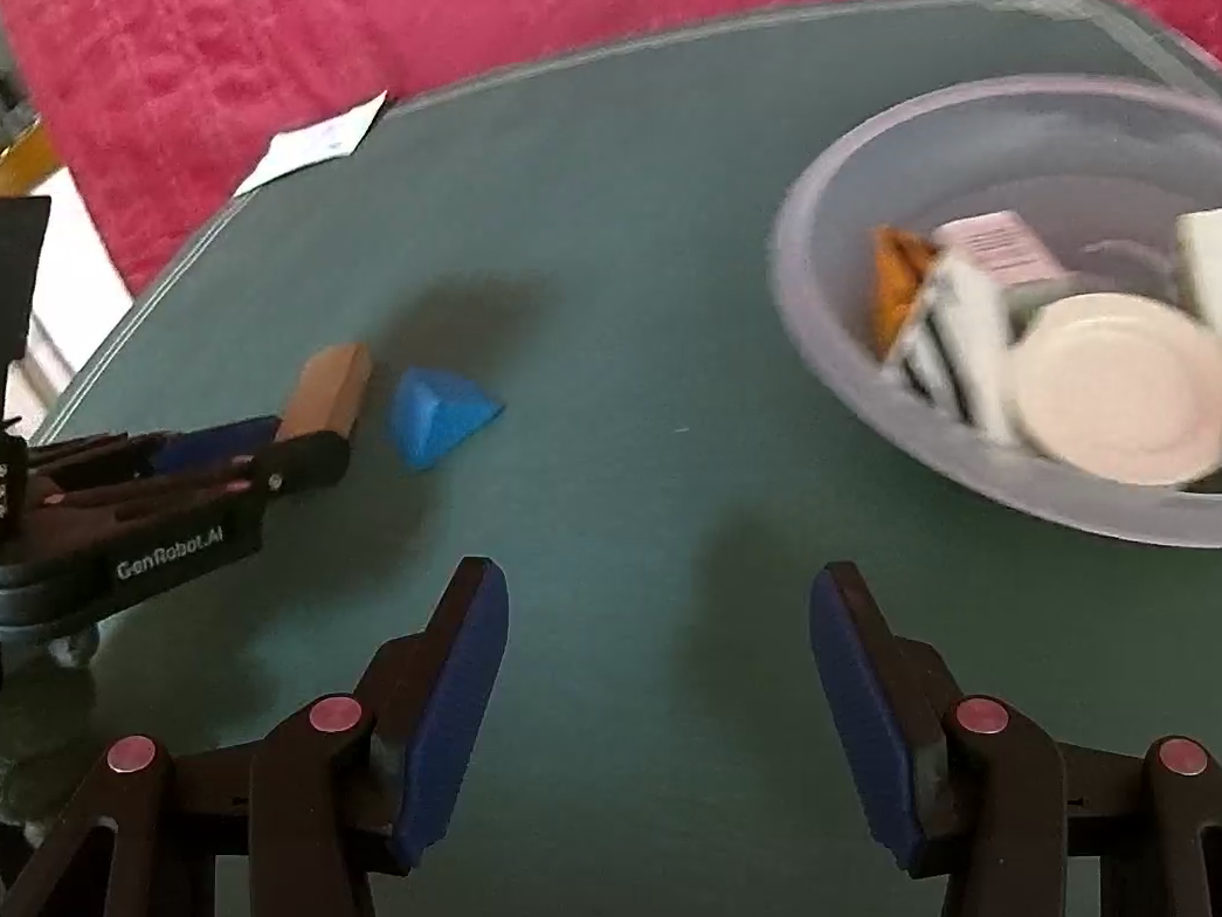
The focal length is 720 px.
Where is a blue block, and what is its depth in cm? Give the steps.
Location: (440, 409)
Endpoints: (392, 438), (469, 380)
Apparent size = sqrt((469 - 392)^2 + (438 - 380)^2) = 96 px
True size: about 3.4 cm
Depth = focal length * true size / apparent size = 720 * 3.4 / 96 = 25.5 cm
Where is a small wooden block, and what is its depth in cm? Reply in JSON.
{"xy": [330, 388], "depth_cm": 25.7}
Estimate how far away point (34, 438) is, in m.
0.362
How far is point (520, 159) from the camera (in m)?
0.408
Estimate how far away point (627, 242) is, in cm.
30.6
